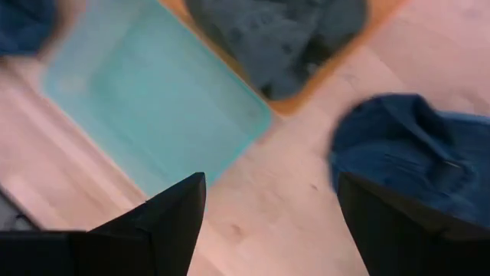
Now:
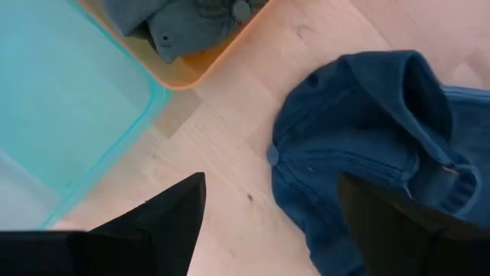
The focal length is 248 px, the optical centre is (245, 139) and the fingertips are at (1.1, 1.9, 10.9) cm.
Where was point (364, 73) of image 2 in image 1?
[390, 106]
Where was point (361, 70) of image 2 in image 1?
[389, 104]
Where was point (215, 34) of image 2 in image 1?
[301, 83]
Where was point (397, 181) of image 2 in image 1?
[418, 172]
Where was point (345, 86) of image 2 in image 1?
[379, 112]
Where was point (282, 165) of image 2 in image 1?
[338, 164]
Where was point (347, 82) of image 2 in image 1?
[380, 110]
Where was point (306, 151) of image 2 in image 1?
[355, 154]
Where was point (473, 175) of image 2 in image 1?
[470, 168]
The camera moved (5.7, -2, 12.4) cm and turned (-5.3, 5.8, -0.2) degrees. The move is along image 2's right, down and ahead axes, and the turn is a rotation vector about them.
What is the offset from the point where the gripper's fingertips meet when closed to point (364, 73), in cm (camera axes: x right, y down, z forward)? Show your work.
Same point in image 1: (390, 106)
Lens distortion: small
Without the rotation = (390, 106) rotated by (5.3, -5.8, 0.2) degrees = (360, 85)
Parallax in y = 85 - 73 = 12 px
Pixels from centre = 85 - 139 = -54 px
Depth = (focal length × move down - pixels from centre × move ahead) / parallax = (248 × (-2) - (-54) × 12.4) / 12 = (-496 - (-669.6)) / 12 = 173.6 / 12 = 14.5 cm
Right of the camera = (x - centre x) × depth / focal length = (364 - 245) × 14.5 / 248 = 7.0 cm
Down from the camera = (y - centre y) × depth / focal length = (73 - 139) × 14.5 / 248 = -3.9 cm
Offset = (right, down, depth) - fingertips = (7.0, -3.9, 14.5) - (1.1, 1.9, 10.9) = (5.9, -5.8, 3.6) cm
Between the fingers? no
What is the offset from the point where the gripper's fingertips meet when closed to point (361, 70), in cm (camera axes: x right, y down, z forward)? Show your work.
Same point in image 1: (389, 104)
Lens distortion: small
Without the rotation = (389, 104) rotated by (5.3, -5.8, 0.2) degrees = (359, 83)
Parallax in y = 83 - 70 = 13 px
Pixels from centre = 83 - 139 = -56 px
Depth = (focal length × move down - pixels from centre × move ahead) / parallax = (248 × (-2) - (-56) × 12.4) / 13 = (-496 - (-694.4)) / 13 = 198.4 / 13 = 15.3 cm
Right of the camera = (x - centre x) × depth / focal length = (361 - 245) × 15.3 / 248 = 7.2 cm
Down from the camera = (y - centre y) × depth / focal length = (70 - 139) × 15.3 / 248 = -4.3 cm
Offset = (right, down, depth) - fingertips = (7.2, -4.3, 15.3) - (1.1, 1.9, 10.9) = (6.1, -6.2, 4.4) cm
Between the fingers? no
